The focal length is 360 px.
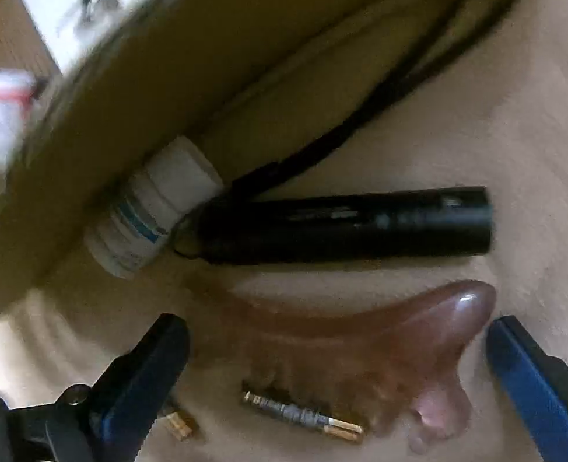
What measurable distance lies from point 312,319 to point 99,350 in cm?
9.9

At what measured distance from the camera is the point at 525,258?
3.36 inches

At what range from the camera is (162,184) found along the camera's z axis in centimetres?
9.6

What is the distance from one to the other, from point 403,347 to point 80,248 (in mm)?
128

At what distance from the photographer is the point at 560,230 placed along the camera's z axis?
0.266ft

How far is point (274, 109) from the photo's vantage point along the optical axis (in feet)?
0.34

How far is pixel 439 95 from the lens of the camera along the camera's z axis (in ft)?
0.29

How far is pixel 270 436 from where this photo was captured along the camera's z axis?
11.4 centimetres

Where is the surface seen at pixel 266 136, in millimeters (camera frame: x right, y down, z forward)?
(-6, -28, 106)

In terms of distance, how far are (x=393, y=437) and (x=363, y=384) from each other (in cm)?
2.4

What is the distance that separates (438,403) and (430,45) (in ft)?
0.36

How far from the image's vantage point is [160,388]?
9.2 centimetres

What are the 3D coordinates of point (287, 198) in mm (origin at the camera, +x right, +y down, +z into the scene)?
(1, -10, 105)

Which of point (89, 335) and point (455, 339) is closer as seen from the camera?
point (455, 339)

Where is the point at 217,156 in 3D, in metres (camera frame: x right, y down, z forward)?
(-0.021, -0.023, 0.111)

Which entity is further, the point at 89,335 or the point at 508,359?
the point at 89,335

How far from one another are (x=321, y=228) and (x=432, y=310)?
1.54 inches

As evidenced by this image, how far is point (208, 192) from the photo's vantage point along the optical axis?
3.93 inches

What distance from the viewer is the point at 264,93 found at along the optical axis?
10.4 cm

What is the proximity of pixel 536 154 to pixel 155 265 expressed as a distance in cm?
12.8

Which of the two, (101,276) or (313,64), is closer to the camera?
(313,64)

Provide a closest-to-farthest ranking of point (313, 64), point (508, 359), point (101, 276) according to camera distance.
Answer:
point (508, 359) → point (313, 64) → point (101, 276)

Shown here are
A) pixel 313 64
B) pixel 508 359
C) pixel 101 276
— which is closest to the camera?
pixel 508 359
